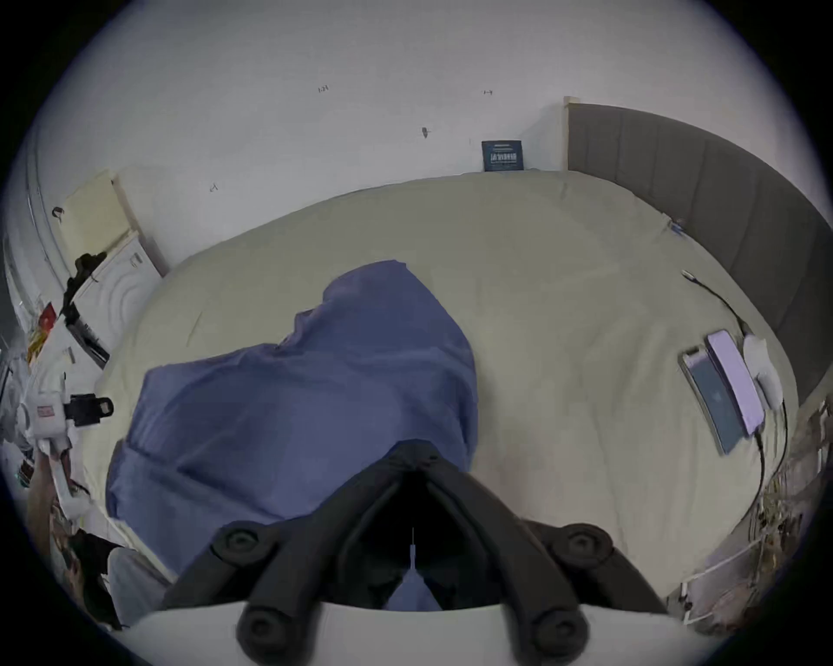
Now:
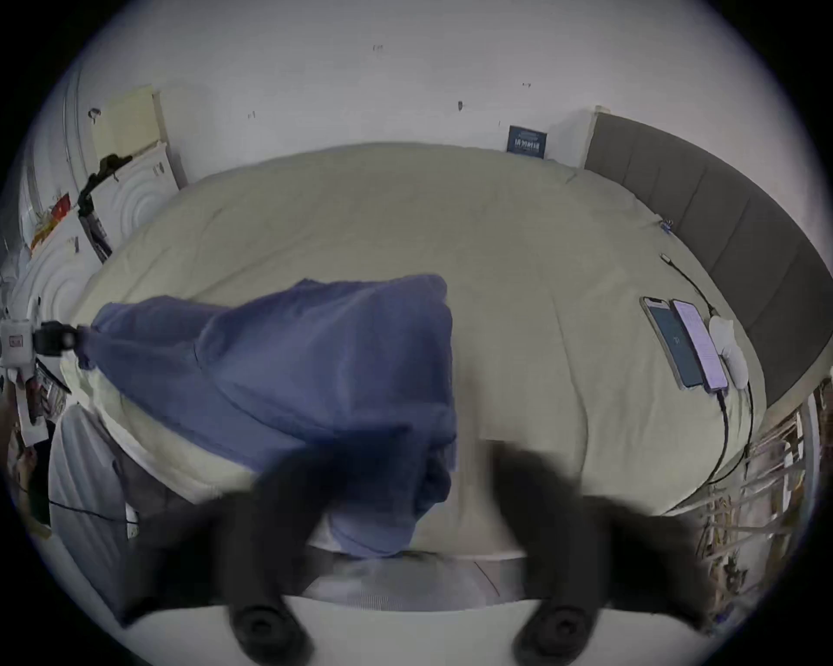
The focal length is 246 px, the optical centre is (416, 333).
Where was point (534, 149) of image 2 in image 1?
[512, 161]
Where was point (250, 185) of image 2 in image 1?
[223, 288]
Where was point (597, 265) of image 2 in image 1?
[630, 331]
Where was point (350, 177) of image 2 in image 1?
[326, 267]
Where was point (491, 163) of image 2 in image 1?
[477, 202]
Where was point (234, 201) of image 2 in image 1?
[209, 316]
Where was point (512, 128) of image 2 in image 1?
[484, 143]
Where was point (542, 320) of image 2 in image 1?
[584, 452]
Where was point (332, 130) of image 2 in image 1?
[300, 190]
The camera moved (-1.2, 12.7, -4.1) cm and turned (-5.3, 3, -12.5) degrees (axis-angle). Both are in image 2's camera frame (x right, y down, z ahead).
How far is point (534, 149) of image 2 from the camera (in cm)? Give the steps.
Same point in image 1: (512, 161)
Lens distortion: too large to triangulate
Depth ≈ 82.0 cm
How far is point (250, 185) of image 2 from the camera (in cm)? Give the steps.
Same point in image 1: (223, 288)
Lens distortion: too large to triangulate
Depth ≈ 43.6 cm
